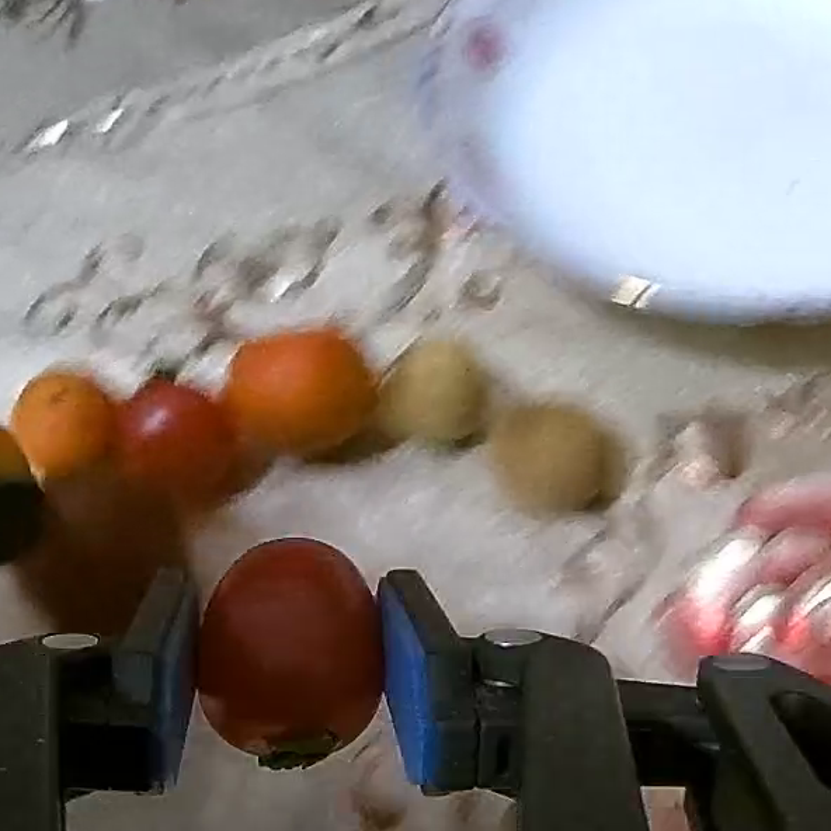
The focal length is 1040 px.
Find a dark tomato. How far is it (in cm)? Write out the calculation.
Position in the image: (108, 534)
Edge pixels: (39, 605), (152, 489)
Span in the image = sqrt((152 - 39)^2 + (605 - 489)^2) = 162 px
Real span ≈ 3.5 cm
Distance = focal length * real span / span in the image = 1040 * 3.5 / 162 = 22.5 cm
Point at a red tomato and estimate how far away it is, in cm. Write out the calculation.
Position in the image: (288, 629)
Edge pixels: (290, 539), (290, 765)
Span in the image = 765 - 539 = 226 px
Real span ≈ 3.0 cm
Distance = focal length * real span / span in the image = 1040 * 3.0 / 226 = 13.8 cm
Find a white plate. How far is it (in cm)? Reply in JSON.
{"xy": [725, 103], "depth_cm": 27.1}
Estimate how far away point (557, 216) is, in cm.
25.6
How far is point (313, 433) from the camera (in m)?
0.229
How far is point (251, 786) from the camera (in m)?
0.195
